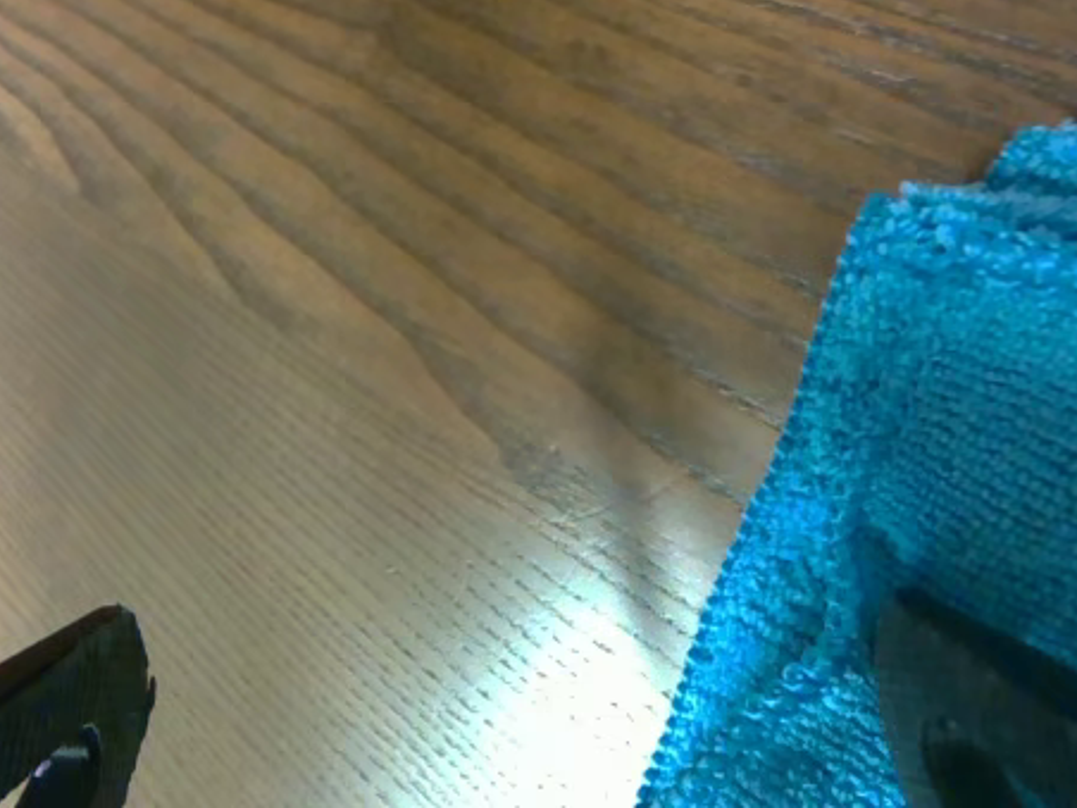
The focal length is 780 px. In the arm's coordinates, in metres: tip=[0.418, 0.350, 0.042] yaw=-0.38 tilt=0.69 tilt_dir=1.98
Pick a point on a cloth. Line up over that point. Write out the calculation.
Cloth: at (1013, 470)
Spot straight below the gripper: (632, 580)
Gap right in the picture ≈ 0.056 m
Gap up in the picture ≈ 0.024 m
Picture right, in the arm's axes = (cos(yaw), sin(yaw)) = (cos(-0.38), sin(-0.38)) = (0.929, -0.371)
Picture up, in the arm's axes = (-sin(yaw), cos(yaw)) = (0.371, 0.929)
Move = gap right × picture right + gap up × picture up = 0.056 × (0.929, -0.371) + 0.024 × (0.371, 0.929) = (0.061, 0.002) m
Goal = tip + move = (0.418, 0.350) + (0.061, 0.002) = (0.479, 0.352) m
Length of the move = √(0.061² + 0.002²) = 0.061 m
Lined up to begin with (within 0.02 m)? 0.061 ≥ 0.02, so no
